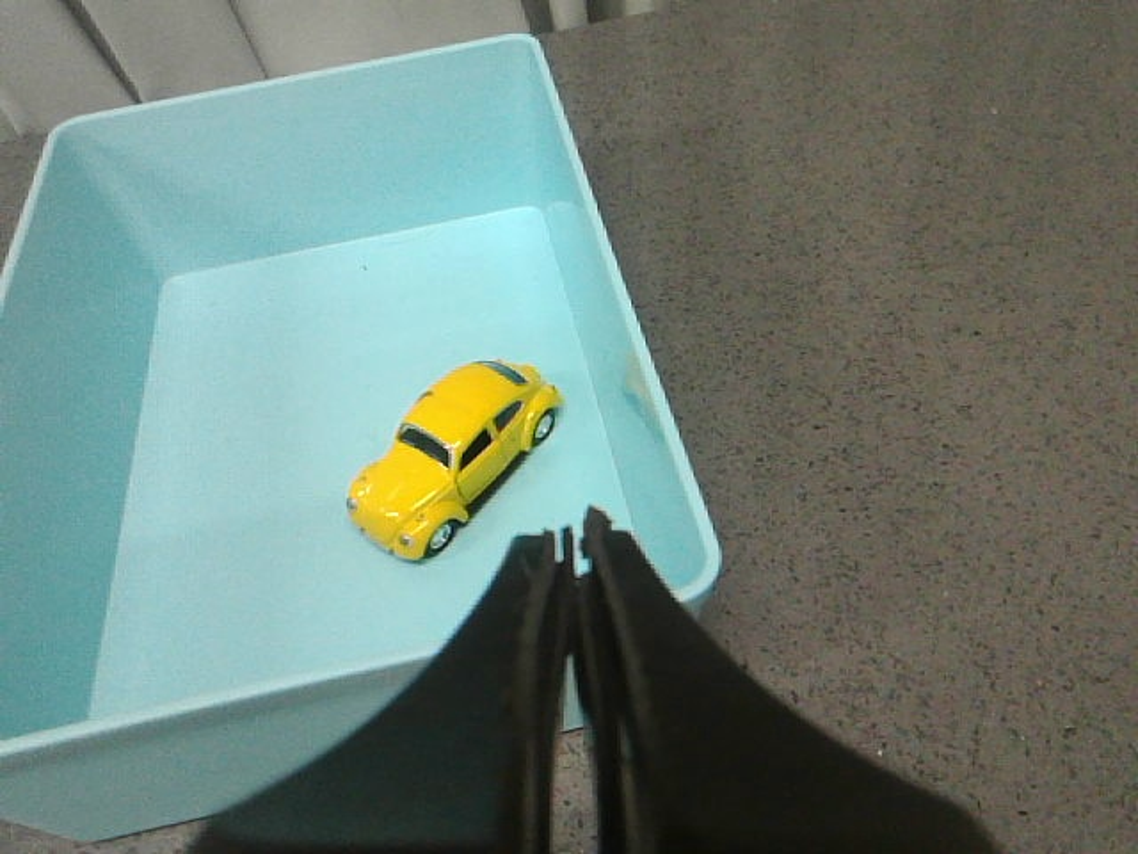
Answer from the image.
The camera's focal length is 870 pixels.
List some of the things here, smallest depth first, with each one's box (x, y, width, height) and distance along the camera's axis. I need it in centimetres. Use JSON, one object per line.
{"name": "yellow toy car", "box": [347, 361, 217, 199], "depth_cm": 36.1}
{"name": "light blue bin", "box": [0, 37, 718, 801], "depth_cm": 48.0}

